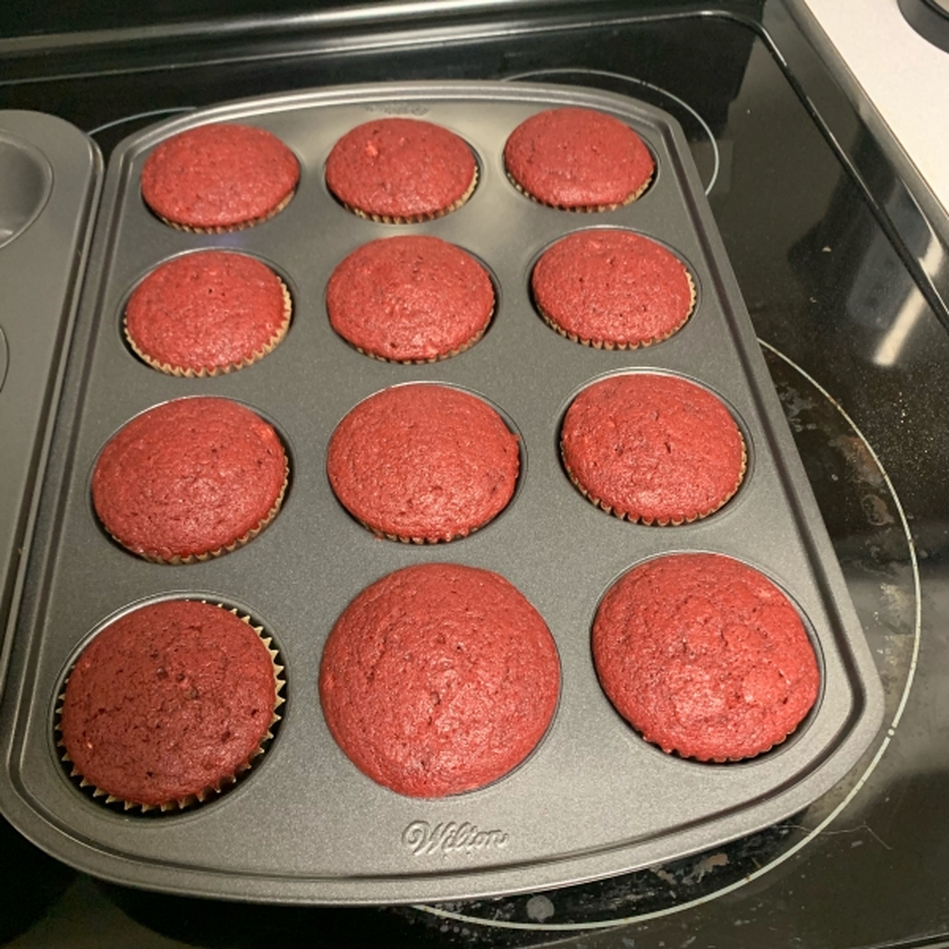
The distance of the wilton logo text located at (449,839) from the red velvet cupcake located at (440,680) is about 46 millimetres.
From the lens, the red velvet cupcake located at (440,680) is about 354 millimetres away.
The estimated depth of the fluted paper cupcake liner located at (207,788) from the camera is 346 millimetres.
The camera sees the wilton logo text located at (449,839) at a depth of 335 millimetres.
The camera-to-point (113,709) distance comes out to 350 millimetres.
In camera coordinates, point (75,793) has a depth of 341 millimetres.
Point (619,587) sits 373 millimetres from the camera.
